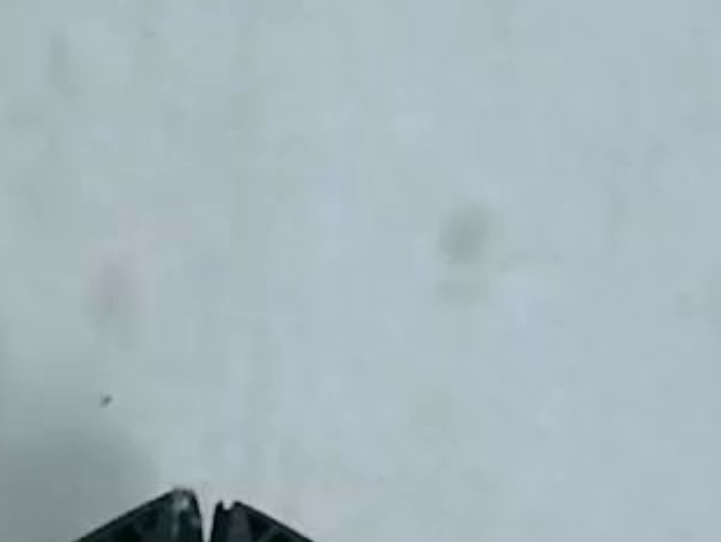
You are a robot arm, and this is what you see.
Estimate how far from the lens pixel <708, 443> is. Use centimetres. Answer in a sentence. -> The z-distance from the camera to pixel <708, 443> is 21.4 centimeters.
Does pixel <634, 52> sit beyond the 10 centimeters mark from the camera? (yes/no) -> yes
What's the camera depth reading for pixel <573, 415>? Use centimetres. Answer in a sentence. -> By my estimate, pixel <573, 415> is 20.1 centimeters from the camera.
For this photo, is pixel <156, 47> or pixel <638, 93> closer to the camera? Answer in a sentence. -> Comparing pixel <156, 47> and pixel <638, 93>, the smaller distance from the camera belongs to pixel <156, 47>.
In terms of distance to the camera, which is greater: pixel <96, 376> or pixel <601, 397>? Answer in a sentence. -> Of pixel <96, 376> and pixel <601, 397>, the one farther from the camera is pixel <601, 397>.
